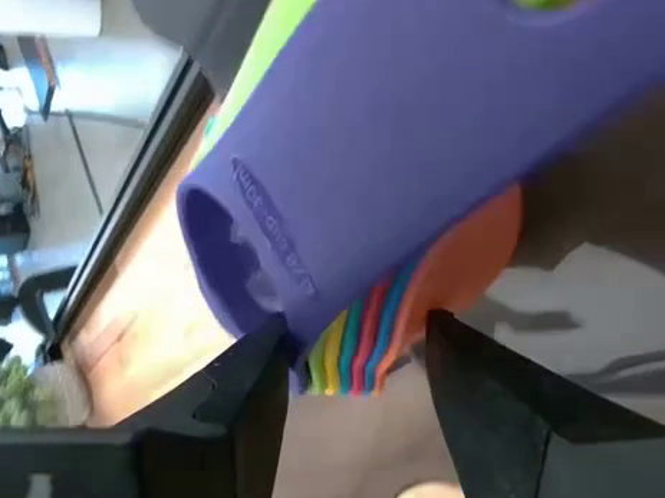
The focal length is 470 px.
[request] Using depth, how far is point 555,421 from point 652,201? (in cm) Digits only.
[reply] 9.9
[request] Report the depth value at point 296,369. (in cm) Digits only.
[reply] 10.5
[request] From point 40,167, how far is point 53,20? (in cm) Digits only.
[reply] 183.4
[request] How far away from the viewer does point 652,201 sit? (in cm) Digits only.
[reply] 13.2
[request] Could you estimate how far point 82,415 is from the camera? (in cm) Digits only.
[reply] 60.9
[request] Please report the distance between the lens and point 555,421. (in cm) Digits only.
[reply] 6.1
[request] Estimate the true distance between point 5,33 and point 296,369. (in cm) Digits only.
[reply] 296.0
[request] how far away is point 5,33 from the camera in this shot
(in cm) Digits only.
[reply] 229.5
